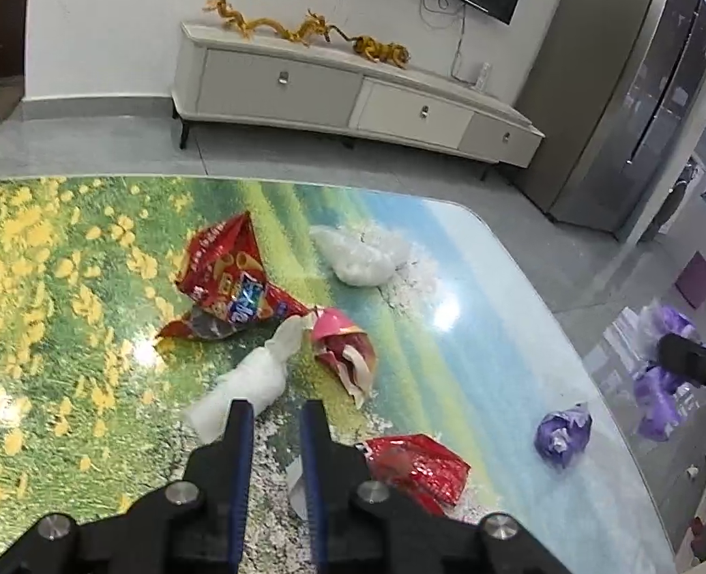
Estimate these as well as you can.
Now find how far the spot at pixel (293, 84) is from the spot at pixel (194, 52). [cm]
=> about 36.4 centimetres
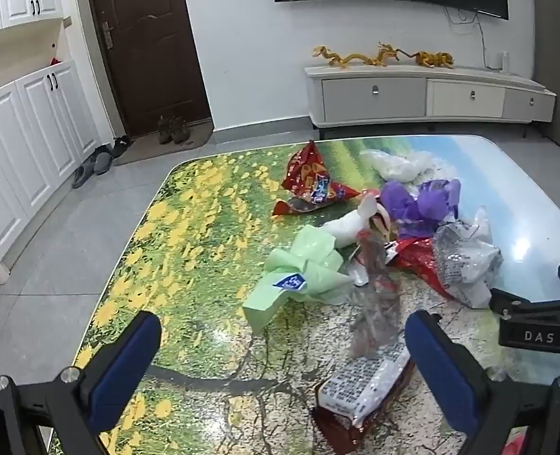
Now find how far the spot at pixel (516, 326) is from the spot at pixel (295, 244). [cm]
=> about 18.9 centimetres
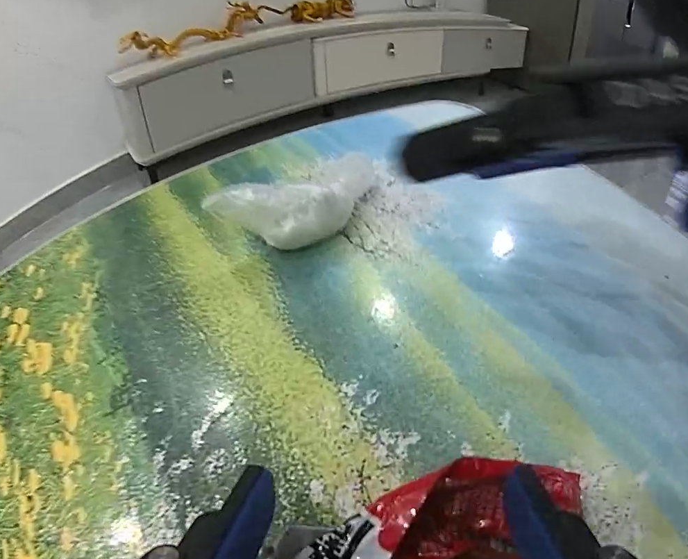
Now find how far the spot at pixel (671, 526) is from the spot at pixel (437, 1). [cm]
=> about 218.0 centimetres
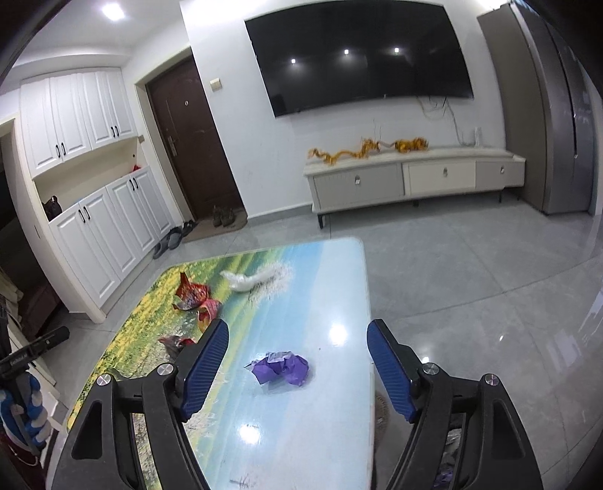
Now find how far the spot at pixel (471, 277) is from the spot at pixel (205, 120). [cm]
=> about 262.5 centimetres
